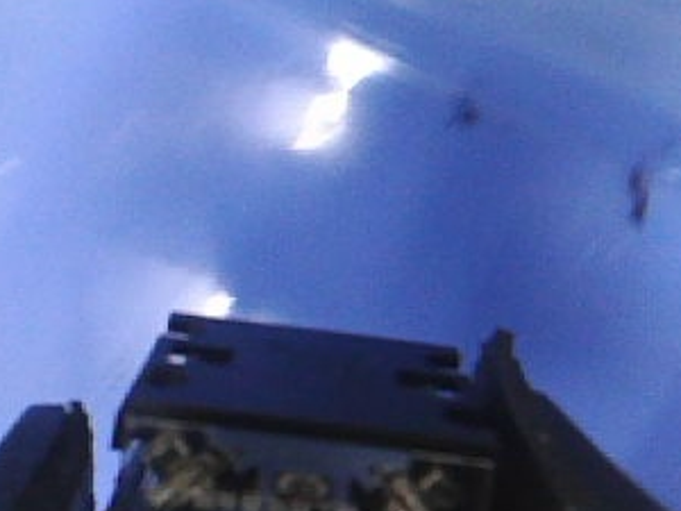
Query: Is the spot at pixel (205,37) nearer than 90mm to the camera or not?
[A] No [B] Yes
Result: [A] No
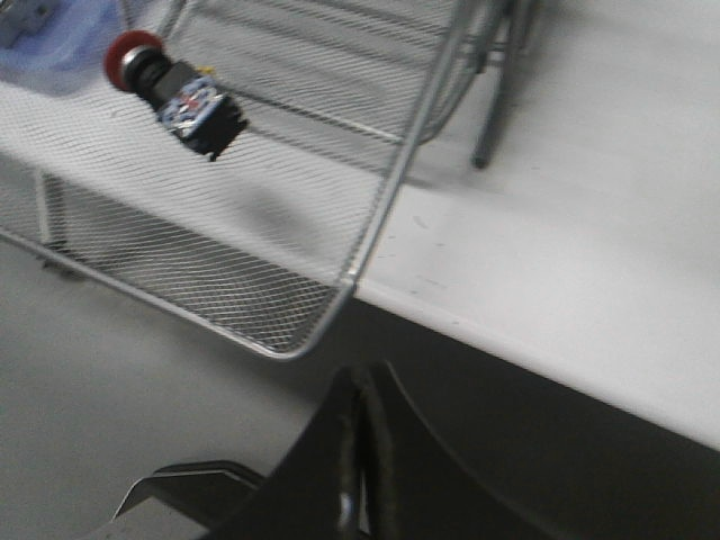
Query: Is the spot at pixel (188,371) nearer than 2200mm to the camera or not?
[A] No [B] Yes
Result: [B] Yes
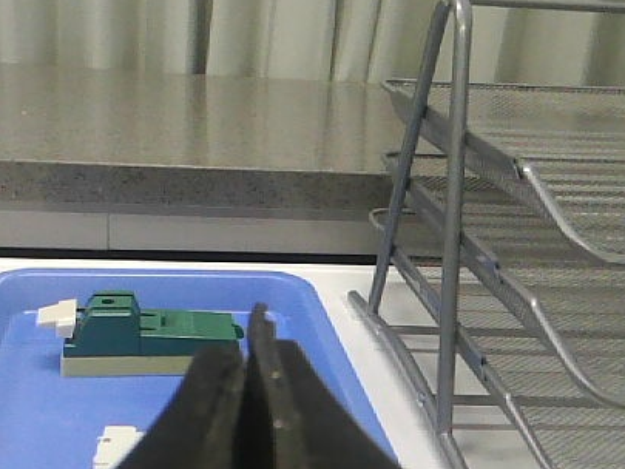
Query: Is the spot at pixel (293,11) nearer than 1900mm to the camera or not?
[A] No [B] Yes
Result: [B] Yes
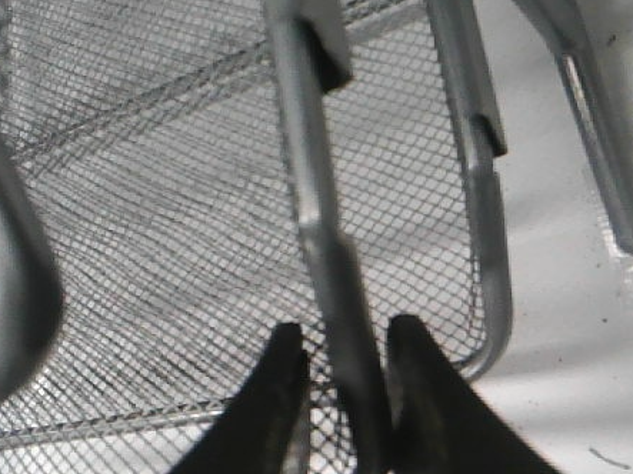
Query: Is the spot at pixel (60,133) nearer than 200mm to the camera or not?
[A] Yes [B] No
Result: [B] No
